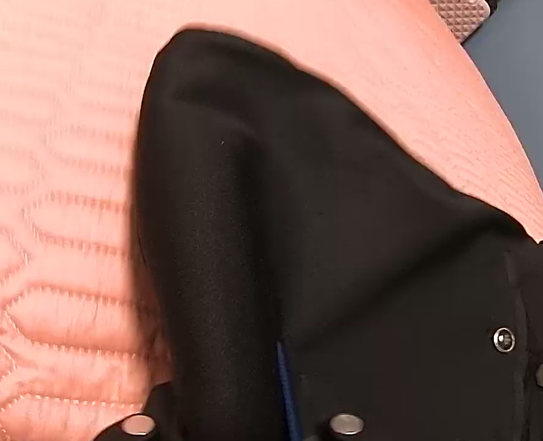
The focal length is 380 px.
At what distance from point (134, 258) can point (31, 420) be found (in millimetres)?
67

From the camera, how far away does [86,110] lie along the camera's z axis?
0.494 feet

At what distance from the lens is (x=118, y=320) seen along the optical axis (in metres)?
0.115

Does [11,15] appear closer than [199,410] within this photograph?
No

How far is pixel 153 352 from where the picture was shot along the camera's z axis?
0.116 m

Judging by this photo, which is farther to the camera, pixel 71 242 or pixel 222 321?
pixel 71 242

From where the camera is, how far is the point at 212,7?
0.824 feet

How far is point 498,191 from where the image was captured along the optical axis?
388 mm

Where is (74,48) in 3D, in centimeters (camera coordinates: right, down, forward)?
(-9.9, -9.2, 16.4)

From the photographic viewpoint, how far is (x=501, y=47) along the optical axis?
3.952ft

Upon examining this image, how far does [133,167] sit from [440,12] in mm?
1525

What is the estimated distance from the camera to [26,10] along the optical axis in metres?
0.161

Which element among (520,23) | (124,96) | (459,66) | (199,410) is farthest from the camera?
(520,23)

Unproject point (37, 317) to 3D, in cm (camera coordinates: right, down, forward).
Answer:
(-7.4, 3.0, 10.1)

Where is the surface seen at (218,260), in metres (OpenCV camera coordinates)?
(-0.015, 0.011, 0.107)

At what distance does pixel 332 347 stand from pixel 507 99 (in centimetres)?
144.6

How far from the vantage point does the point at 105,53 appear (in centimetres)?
17.4

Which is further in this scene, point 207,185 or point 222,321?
point 207,185

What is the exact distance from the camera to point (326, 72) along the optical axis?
0.283m

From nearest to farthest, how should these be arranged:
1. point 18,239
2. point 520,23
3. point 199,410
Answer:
point 199,410, point 18,239, point 520,23

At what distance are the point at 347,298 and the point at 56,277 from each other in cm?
10.9

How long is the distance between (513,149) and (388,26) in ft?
1.016

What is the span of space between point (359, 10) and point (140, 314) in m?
0.481
